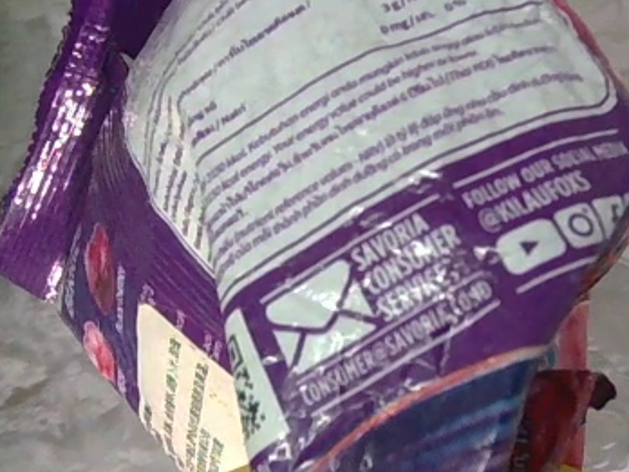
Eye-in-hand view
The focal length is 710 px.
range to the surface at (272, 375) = 2.5 inches
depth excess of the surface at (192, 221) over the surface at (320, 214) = 0.9 inches
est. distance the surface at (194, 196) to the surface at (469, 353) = 1.6 inches
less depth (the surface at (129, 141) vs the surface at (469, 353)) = the surface at (469, 353)
